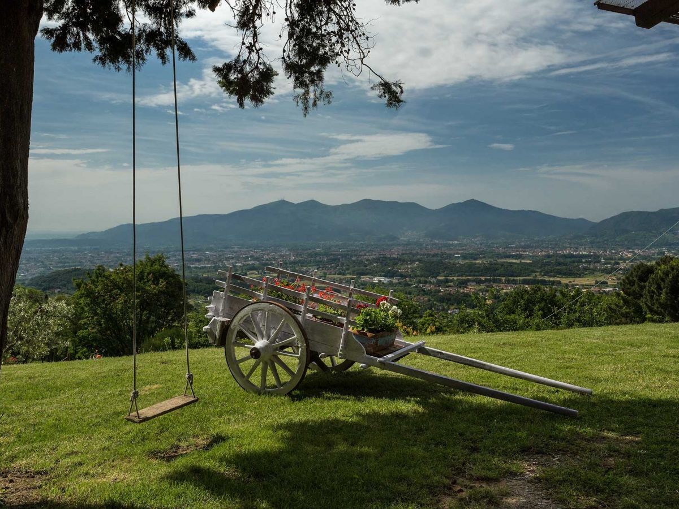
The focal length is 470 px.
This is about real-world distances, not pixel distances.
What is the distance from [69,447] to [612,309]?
29.9m

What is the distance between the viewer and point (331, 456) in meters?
4.35

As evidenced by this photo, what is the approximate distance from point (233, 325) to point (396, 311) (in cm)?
214

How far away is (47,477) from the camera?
4.16 metres

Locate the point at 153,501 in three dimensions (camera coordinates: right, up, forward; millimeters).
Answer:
(-1422, -1891, 3629)

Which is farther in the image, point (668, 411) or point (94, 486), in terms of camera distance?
point (668, 411)

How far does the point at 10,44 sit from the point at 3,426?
449 centimetres

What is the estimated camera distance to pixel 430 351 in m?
6.27

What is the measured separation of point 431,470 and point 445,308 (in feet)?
62.8

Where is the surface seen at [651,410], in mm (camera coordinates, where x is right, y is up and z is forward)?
(3484, -1740, 5284)

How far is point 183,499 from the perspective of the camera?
3.63 m

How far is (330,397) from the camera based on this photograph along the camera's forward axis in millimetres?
6063

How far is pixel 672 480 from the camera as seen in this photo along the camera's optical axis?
12.4 ft

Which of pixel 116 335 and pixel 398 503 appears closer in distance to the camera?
pixel 398 503

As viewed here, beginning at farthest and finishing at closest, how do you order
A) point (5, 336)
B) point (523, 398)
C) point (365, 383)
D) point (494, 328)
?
1. point (494, 328)
2. point (365, 383)
3. point (523, 398)
4. point (5, 336)

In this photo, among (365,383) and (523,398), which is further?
(365,383)

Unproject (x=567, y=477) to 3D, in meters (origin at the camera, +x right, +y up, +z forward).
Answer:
(1.86, -1.82, 3.85)

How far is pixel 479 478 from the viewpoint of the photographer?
154 inches

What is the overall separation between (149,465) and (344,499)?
6.25 feet

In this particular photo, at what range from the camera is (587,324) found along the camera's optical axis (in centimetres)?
1531

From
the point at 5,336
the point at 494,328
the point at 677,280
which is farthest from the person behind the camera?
the point at 677,280

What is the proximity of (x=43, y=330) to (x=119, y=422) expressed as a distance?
23301 millimetres

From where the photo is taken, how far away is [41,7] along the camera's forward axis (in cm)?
357
